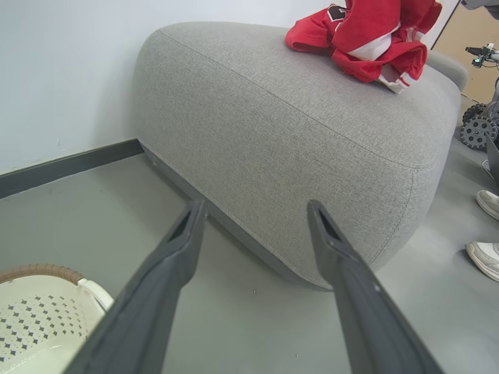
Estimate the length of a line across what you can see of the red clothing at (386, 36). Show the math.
True span: about 18.9 cm
Opposite edges: (314, 13), (427, 50)
Span in the image = sqrt((427 - 314)^2 + (50 - 13)^2) = 119 px
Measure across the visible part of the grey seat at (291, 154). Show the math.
True span: about 53.7 cm
Opposite edges: (132, 112), (435, 192)
Span in the image = sqrt((435 - 132)^2 + (192 - 112)^2) = 313 px
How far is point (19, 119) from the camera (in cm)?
42.2
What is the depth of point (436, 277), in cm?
63.9
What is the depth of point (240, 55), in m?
0.383
